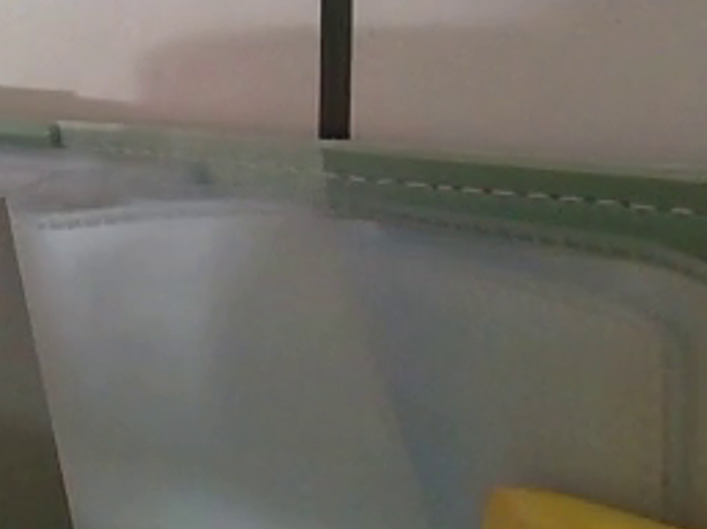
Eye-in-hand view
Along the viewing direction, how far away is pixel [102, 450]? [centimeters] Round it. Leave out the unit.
12

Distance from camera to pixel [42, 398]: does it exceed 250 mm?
no

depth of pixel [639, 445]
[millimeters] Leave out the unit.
92

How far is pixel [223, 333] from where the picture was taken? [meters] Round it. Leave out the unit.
0.11

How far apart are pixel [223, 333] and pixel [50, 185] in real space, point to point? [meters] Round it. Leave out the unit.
0.04

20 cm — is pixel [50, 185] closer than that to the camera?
yes

